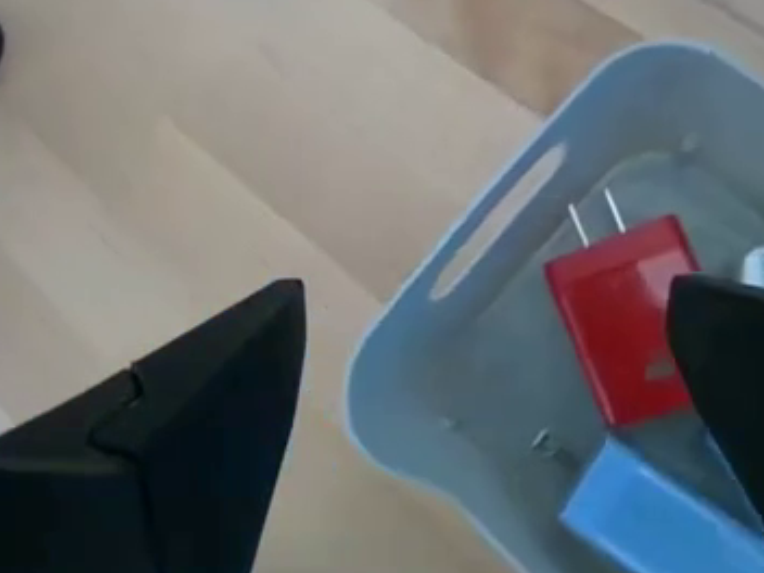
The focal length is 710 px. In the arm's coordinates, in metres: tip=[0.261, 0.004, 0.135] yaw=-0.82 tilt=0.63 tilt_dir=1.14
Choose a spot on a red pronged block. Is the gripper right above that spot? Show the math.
Red pronged block: pixel (626, 320)
Where the gripper would land: (567, 330)
Error right in the picture ~ 0.018 m
Error up in the picture ~ 0.003 m
Picture right, in the arm's axes = (cos(yaw), sin(yaw)) = (cos(-0.82), sin(-0.82)) = (0.682, -0.731)
Picture up, in the arm's axes = (-sin(yaw), cos(yaw)) = (0.731, 0.682)
Move = error right * picture right + error up * picture up = 0.018 * (0.682, -0.731) + 0.003 * (0.731, 0.682) = (0.014, -0.011) m
Target = tip + move = (0.261, 0.004) + (0.014, -0.011) = (0.275, -0.007) m
Distance to move = sqrt(0.014**2 + (-0.011)**2) = 0.018 m
Lined up (within 0.02 m)? 0.018 < 0.02, so yes
